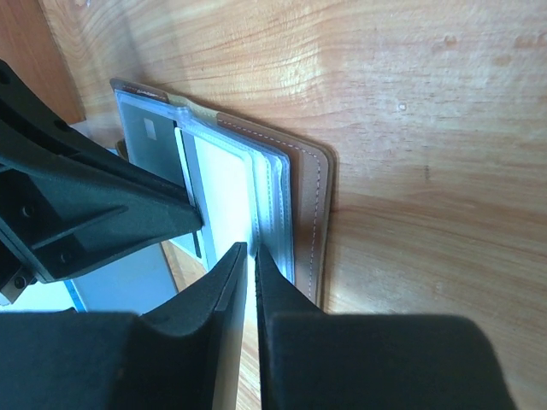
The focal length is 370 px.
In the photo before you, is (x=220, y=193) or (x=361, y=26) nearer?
(x=361, y=26)

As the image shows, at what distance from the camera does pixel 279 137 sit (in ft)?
0.43

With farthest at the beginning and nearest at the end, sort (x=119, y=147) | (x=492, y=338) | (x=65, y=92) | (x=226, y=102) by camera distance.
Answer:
(x=65, y=92)
(x=119, y=147)
(x=226, y=102)
(x=492, y=338)

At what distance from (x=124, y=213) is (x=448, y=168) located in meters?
0.14

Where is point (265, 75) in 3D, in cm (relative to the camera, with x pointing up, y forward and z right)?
(4.4, 12.5, -0.3)

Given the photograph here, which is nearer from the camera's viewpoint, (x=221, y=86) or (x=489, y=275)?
(x=489, y=275)

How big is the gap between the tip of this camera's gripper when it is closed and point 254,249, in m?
0.008

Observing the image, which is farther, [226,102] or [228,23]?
[226,102]

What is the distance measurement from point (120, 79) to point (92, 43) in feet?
0.17

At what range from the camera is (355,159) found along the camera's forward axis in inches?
4.33

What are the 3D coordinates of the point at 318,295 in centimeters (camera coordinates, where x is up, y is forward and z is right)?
(-3.7, 15.1, 1.8)

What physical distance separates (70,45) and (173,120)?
18.2 cm

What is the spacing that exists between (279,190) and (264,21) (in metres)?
0.06

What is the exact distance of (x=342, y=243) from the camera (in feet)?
0.42

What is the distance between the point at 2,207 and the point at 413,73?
17.2 cm

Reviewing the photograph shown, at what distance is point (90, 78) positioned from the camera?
274 millimetres

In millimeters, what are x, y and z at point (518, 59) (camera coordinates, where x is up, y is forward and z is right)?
(28, 70, 46)

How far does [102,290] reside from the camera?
0.28 meters

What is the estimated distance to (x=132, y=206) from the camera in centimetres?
17.3

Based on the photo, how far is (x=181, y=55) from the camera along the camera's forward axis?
0.16m

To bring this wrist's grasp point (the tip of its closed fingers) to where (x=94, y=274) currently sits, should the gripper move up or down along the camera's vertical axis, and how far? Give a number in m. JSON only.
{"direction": "down", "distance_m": 0.034}

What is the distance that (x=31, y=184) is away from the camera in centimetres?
16.7

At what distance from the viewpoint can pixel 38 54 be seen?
0.985 ft

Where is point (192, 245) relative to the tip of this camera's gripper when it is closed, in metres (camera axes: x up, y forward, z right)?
(-0.004, 0.059, -0.036)

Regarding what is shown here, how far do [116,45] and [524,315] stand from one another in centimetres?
22.8

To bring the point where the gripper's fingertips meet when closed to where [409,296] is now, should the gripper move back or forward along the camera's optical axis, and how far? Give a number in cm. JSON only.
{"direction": "back", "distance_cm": 3.4}

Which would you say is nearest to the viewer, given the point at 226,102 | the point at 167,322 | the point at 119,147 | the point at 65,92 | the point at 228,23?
the point at 167,322
